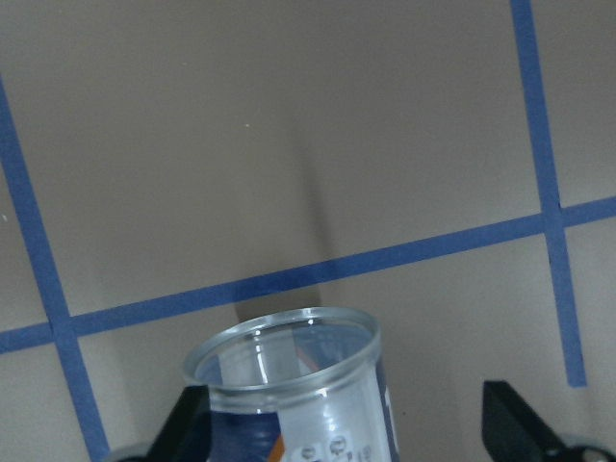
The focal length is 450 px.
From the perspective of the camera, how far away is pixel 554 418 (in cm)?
23.2

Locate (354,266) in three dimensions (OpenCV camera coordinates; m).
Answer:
(0.022, 0.016, 0.215)

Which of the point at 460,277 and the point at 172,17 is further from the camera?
the point at 460,277

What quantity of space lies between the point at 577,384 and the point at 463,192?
11.9 cm

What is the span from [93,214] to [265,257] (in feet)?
0.264

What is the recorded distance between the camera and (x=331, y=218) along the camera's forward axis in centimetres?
21.2

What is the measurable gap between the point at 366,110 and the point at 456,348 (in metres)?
0.126

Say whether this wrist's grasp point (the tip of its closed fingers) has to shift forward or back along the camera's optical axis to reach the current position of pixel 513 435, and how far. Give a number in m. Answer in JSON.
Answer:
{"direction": "back", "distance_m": 0.038}

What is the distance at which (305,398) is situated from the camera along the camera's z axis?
0.142m

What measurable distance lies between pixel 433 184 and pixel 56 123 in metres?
0.175

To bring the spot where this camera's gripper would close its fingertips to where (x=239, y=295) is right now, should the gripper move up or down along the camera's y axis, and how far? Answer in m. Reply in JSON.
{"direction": "up", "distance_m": 0.028}

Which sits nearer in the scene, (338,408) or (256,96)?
(338,408)

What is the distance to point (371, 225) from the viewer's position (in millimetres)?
214

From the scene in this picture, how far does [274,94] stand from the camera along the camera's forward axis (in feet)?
0.674

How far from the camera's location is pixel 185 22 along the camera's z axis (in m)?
0.200

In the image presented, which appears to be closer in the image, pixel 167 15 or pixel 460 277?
pixel 167 15

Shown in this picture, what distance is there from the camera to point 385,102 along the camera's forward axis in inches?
8.24

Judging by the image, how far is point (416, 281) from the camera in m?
0.218

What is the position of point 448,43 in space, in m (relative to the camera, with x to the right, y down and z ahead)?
(0.065, -0.088, 0.209)

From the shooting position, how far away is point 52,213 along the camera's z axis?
0.202 metres

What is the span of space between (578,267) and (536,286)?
24 millimetres

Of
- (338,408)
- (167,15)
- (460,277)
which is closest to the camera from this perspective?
(338,408)

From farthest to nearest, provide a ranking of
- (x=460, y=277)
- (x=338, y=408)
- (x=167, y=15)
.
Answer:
(x=460, y=277), (x=167, y=15), (x=338, y=408)

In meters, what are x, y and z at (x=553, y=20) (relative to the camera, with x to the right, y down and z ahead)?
(0.116, -0.101, 0.211)

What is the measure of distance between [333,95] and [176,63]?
72mm

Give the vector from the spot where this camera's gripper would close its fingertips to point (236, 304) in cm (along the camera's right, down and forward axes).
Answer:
(-4.7, -2.4, 5.2)

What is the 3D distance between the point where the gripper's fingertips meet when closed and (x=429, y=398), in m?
0.085
